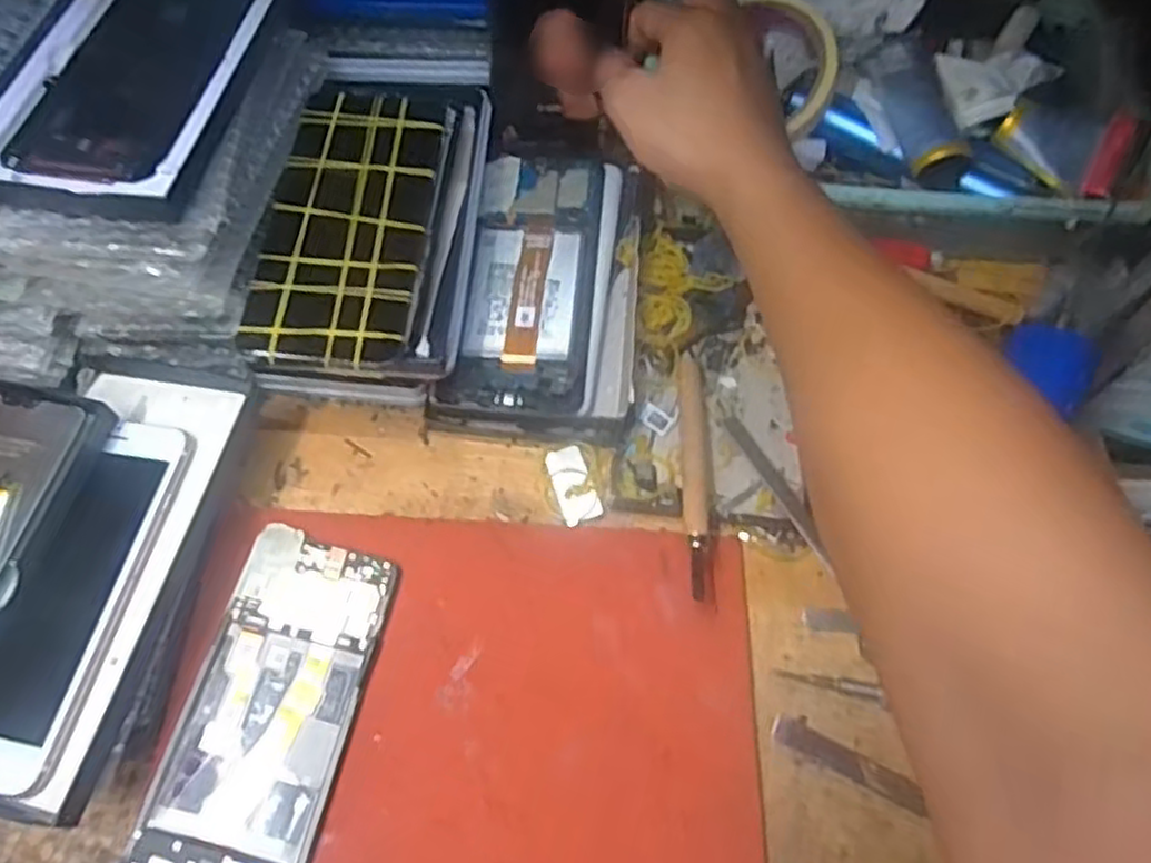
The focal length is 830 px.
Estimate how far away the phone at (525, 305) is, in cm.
45.3
